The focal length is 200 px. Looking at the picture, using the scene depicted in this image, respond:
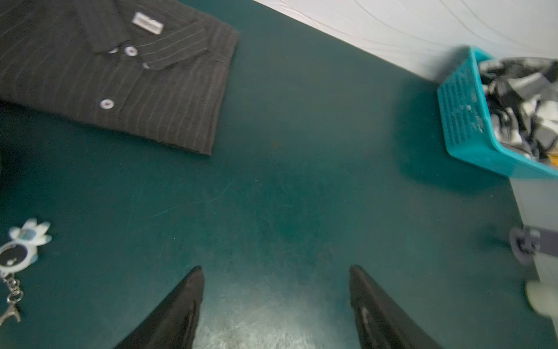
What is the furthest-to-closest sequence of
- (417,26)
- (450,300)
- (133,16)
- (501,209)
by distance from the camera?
(501,209)
(417,26)
(450,300)
(133,16)

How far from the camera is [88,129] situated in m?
0.248

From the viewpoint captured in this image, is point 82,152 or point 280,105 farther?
point 280,105

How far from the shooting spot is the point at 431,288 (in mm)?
365

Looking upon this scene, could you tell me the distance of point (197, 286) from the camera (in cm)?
9.5

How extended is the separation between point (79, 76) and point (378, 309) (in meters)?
0.353

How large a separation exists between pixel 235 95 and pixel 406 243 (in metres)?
0.407

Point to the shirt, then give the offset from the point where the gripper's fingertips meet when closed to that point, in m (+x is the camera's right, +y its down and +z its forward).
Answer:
(121, 78), offset (-0.199, -0.161, 0.156)

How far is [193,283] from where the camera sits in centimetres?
9.1

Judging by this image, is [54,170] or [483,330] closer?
[54,170]

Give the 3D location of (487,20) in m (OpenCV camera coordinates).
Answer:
(0.451, -0.300, 0.415)

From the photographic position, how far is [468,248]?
0.427 metres

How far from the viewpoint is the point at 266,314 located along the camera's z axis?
26.2 centimetres

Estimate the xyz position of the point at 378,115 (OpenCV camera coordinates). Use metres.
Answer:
(0.230, -0.116, 0.439)

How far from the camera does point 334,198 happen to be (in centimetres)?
34.4

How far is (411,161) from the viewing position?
17.19 inches

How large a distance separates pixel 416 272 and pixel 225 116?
0.432m

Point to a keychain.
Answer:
(21, 247)

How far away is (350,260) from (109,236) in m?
0.339
